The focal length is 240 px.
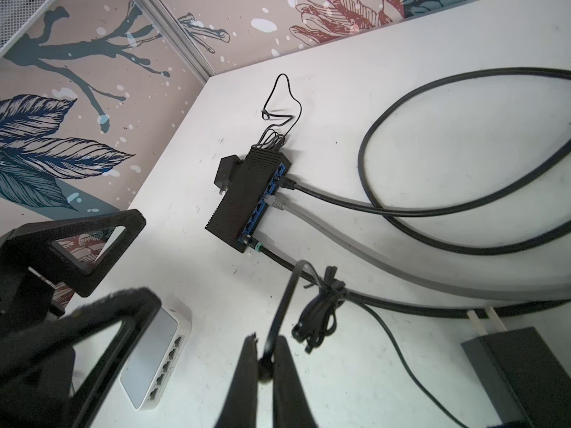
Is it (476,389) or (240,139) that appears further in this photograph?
(240,139)

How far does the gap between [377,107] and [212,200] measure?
28.8cm

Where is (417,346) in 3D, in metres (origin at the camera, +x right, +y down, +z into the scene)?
(0.102, 0.098, 0.201)

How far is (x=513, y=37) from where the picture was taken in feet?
0.911

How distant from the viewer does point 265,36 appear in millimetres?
547

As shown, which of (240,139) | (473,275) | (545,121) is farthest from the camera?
(240,139)

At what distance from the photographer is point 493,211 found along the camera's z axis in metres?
0.217

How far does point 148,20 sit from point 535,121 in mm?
791

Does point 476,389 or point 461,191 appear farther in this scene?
point 461,191

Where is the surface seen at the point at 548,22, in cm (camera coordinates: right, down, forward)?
(26.6, -18.3, 26.7)

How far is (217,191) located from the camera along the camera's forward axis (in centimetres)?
42.1

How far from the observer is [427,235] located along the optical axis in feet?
0.759

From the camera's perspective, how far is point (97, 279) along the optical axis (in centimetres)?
18.3

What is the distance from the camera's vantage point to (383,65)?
35.6cm

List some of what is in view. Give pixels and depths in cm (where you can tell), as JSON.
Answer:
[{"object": "white tabletop", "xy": [406, 129], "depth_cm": 29.1}, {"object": "small black barrel plug", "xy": [264, 366]}, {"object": "small white plastic network switch", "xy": [161, 352], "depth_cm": 29.3}, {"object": "black boxy power adapter", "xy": [531, 370], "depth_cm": 15.2}, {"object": "thin black cord", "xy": [285, 296]}, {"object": "long black network switch", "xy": [246, 196], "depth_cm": 33.4}]

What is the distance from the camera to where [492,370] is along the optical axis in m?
0.160

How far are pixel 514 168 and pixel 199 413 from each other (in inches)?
14.94

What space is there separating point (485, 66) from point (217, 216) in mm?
357
